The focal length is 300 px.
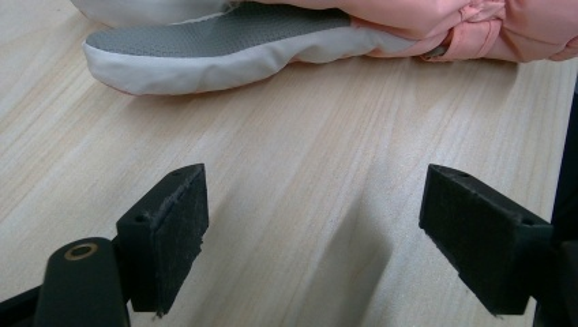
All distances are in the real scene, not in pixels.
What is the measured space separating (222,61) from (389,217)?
0.090 metres

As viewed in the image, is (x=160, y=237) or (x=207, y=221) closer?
(x=160, y=237)

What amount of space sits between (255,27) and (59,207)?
0.330ft

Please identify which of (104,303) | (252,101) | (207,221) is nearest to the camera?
(104,303)

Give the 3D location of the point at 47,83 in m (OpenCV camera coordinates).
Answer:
(-0.103, -0.034, 0.125)

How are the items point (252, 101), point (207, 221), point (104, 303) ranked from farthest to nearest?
point (252, 101) → point (207, 221) → point (104, 303)

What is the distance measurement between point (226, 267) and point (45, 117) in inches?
3.80

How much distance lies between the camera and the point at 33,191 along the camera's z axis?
0.361ft

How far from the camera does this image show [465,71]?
5.97 inches

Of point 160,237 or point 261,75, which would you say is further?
point 261,75

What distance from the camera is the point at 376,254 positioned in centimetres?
11.6

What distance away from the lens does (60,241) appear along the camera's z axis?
10.5cm

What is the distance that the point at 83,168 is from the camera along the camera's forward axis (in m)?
0.115

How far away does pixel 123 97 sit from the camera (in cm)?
12.7

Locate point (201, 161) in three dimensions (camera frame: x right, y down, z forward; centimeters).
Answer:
(-3.6, -0.1, 12.1)

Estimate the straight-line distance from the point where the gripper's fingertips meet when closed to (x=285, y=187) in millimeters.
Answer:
13

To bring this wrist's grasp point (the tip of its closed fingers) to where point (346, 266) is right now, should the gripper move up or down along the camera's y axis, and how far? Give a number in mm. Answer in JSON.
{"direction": "down", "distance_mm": 32}

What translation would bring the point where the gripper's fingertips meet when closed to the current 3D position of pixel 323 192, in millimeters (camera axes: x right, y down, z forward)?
(5, 4, 8)

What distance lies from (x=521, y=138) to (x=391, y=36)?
0.081 meters

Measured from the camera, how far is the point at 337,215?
119 millimetres

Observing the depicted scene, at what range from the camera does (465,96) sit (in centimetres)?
14.6

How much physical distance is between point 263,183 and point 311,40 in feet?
0.201

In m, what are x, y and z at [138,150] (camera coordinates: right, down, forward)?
(-0.061, -0.005, 0.119)

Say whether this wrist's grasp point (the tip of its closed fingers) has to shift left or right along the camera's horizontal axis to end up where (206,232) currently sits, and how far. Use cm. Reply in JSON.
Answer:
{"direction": "left", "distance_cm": 4.1}

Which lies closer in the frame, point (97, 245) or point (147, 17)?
point (97, 245)

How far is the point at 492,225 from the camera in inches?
2.45

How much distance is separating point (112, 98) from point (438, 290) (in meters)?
0.154
